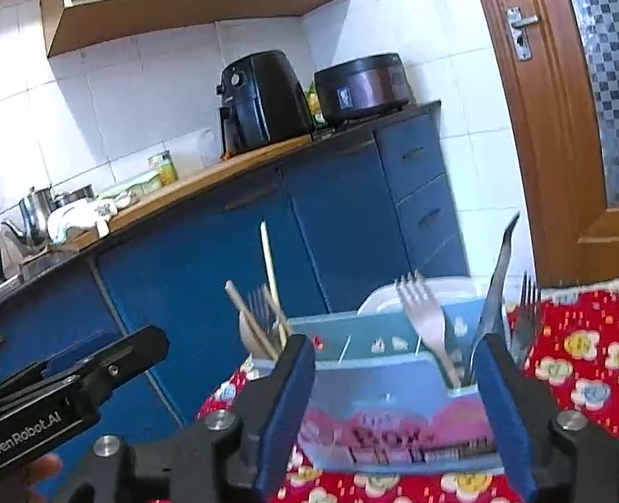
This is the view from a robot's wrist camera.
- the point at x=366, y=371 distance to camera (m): 0.25
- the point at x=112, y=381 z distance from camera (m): 0.16
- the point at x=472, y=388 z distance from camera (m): 0.24
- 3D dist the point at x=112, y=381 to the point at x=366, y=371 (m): 0.16
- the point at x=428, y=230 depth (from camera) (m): 1.35
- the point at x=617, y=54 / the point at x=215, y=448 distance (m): 1.36
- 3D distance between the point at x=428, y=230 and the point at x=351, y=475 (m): 1.14
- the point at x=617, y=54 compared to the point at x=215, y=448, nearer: point at x=215, y=448
